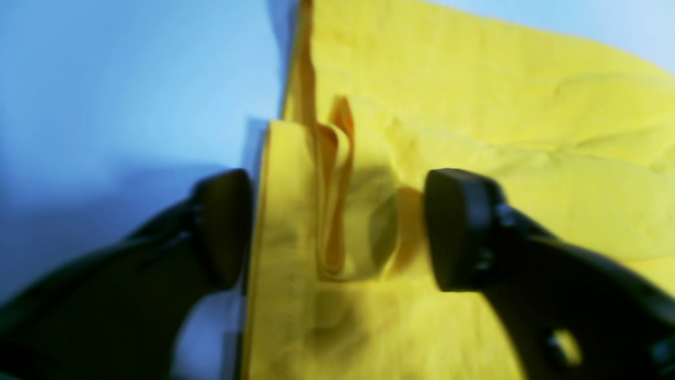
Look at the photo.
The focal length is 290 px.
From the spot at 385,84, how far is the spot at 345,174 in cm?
Around 4.8 cm
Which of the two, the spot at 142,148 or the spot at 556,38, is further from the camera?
The spot at 556,38
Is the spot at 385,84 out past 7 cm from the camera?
Yes
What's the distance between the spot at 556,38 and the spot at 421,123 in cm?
Around 11.0 cm
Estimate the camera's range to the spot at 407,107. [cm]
Around 12.9 cm
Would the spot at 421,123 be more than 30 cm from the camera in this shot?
No
